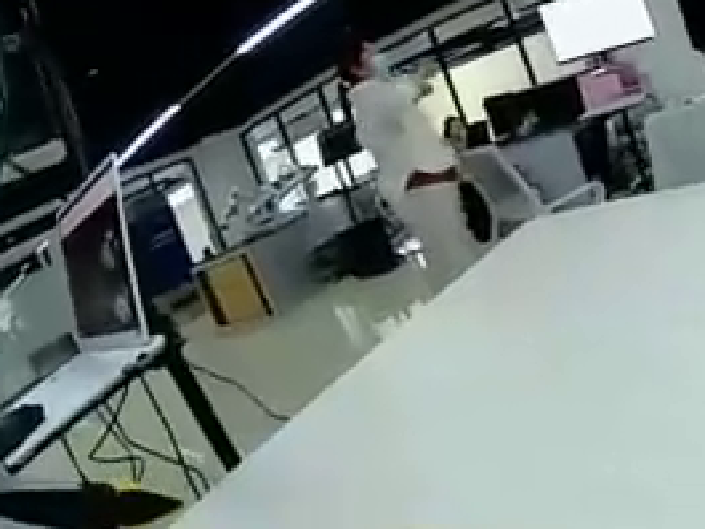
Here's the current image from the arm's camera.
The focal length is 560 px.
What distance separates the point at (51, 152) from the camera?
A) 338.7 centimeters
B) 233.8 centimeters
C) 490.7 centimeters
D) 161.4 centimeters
C
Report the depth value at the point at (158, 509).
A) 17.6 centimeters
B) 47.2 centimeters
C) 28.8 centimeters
C
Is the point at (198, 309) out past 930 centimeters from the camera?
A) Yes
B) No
B
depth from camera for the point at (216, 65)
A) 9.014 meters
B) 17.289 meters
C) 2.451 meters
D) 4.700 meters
D
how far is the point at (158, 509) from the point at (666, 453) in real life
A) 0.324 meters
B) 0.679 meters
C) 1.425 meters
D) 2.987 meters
A
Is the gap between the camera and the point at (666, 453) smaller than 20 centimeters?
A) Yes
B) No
B
